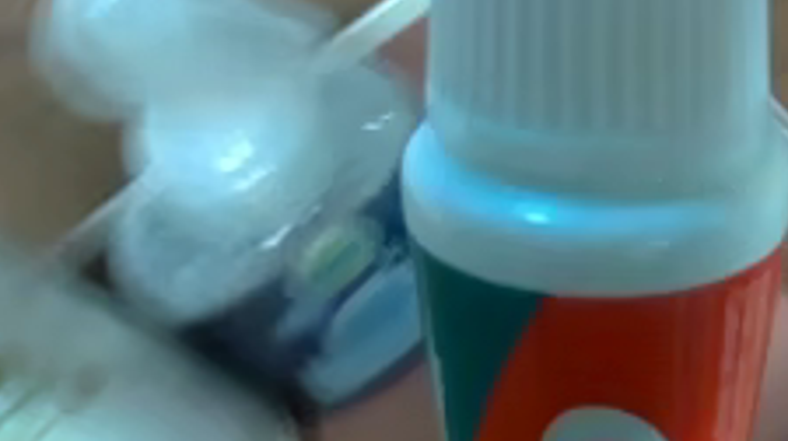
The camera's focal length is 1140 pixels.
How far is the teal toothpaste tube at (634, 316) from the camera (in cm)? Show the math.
True span: about 1.9 cm
Edge pixels: (429, 316), (772, 316)
Apparent span = 772 - 429 = 343 px
Depth = focal length * true span / apparent span = 1140 * 1.9 / 343 = 6.3 cm
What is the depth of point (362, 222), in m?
0.27
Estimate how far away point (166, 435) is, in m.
0.24
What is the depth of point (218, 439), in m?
0.27
